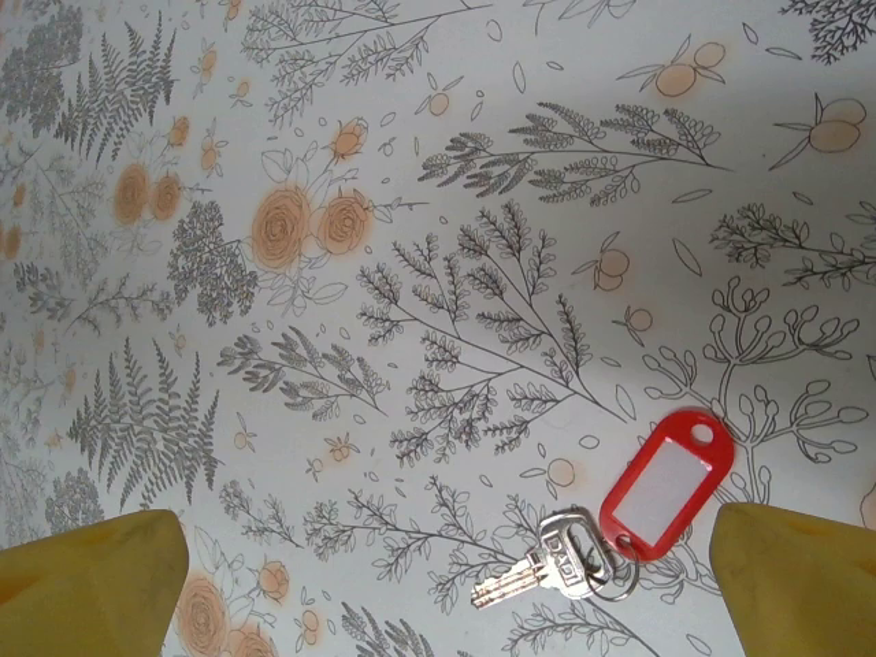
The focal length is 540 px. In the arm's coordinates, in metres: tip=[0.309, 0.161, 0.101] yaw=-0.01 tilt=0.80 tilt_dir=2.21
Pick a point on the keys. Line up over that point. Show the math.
Keys: pixel (576, 564)
Going straight down, the gripper lands at: (596, 480)
Error right in the image ≈ -0.007 m
Error up in the image ≈ -0.025 m
Image right, in the arm's axes = (cos(yaw), sin(yaw)) = (cos(-0.01), sin(-0.01)) = (1.000, -0.010)
Image up, in the arm's axes = (-sin(yaw), cos(yaw)) = (0.010, 1.000)
Move = error right * image right + error up * image up = -0.007 * (1.000, -0.010) + (-0.025) * (0.010, 1.000) = (-0.007, -0.025) m
Goal = tip + move = (0.309, 0.161) + (-0.007, -0.025) = (0.302, 0.136) m
Distance to move = sqrt((-0.007)^2 + (-0.025)^2) = 0.026 m
Lined up already (within 0.02 m)? 0.026 >= 0.02, so no
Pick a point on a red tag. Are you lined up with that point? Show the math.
Red tag: pixel (668, 482)
Going straight down, the gripper lands at: (596, 480)
Error right in the image ≈ 0.022 m
Error up in the image ≈ 0.000 m
Image right, in the arm's axes = (cos(yaw), sin(yaw)) = (cos(-0.01), sin(-0.01)) = (1.000, -0.010)
Image up, in the arm's axes = (-sin(yaw), cos(yaw)) = (0.010, 1.000)
Move = error right * image right + error up * image up = 0.022 * (1.000, -0.010) + 0.000 * (0.010, 1.000) = (0.022, 0.000) m
Goal = tip + move = (0.309, 0.161) + (0.022, 0.000) = (0.331, 0.161) m
Distance to move = sqrt(0.022^2 + 0.000^2) = 0.022 m
Lined up (within 0.02 m)? 0.022 >= 0.02, so no
